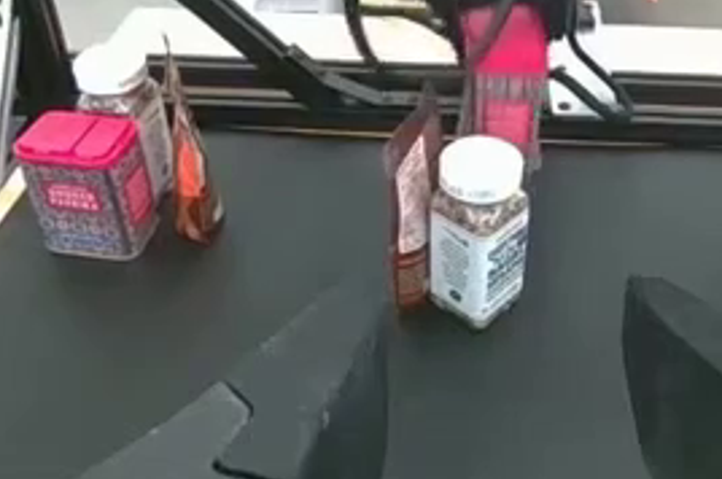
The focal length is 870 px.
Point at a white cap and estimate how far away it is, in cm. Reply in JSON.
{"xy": [483, 165], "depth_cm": 46.7}
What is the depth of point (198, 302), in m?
0.531
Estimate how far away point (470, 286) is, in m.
0.479
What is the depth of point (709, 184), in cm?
62.4
